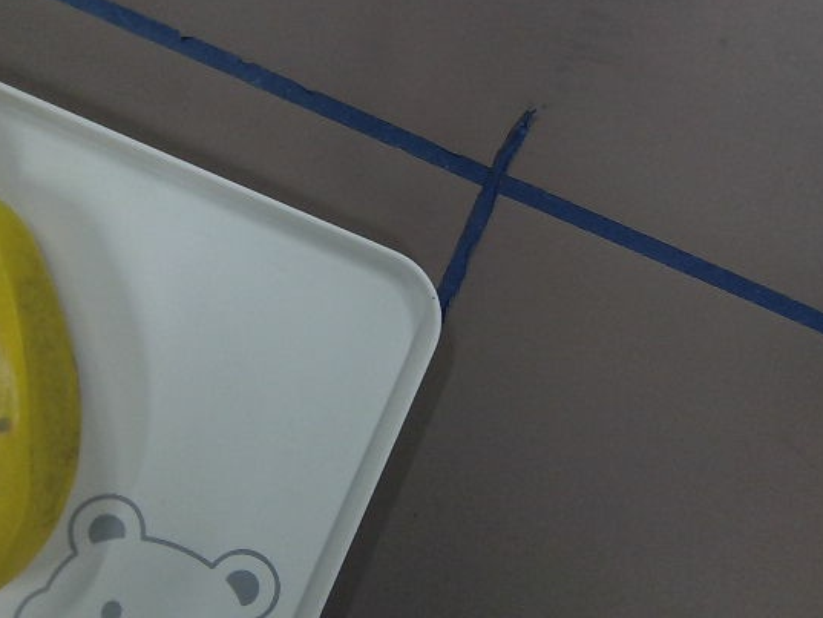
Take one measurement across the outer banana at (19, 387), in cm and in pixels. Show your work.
True size ≈ 15.3 cm
Edge pixels: (19, 221), (19, 571)
Size in pixels = 571 - 221 = 350 px
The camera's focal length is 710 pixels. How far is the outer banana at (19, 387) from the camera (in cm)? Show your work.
Depth = focal length * true size / size in pixels = 710 * 15.3 / 350 = 31.0 cm
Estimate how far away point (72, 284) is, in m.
0.337
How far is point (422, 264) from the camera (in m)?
0.346
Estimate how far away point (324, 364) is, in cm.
34.0
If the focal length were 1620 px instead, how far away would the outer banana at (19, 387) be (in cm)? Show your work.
Depth = focal length * true size / size in pixels = 1620 * 15.3 / 350 = 70.8 cm
